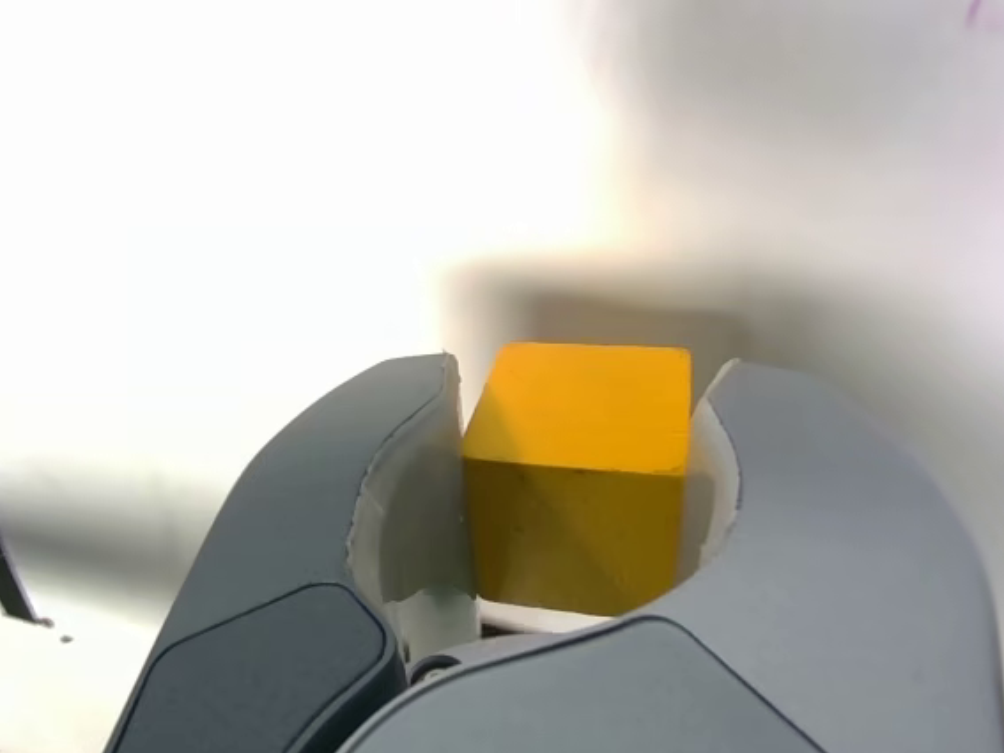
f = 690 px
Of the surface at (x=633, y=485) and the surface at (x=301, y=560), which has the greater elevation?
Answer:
surface at (x=301, y=560)
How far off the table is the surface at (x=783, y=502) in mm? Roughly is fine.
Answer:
108
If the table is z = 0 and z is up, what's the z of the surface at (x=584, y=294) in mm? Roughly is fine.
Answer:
0
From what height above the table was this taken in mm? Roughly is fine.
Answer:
167
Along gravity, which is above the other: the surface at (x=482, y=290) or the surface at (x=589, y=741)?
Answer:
surface at (x=589, y=741)
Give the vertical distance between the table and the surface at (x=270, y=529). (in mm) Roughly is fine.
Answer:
115
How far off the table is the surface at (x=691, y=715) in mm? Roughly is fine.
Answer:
135
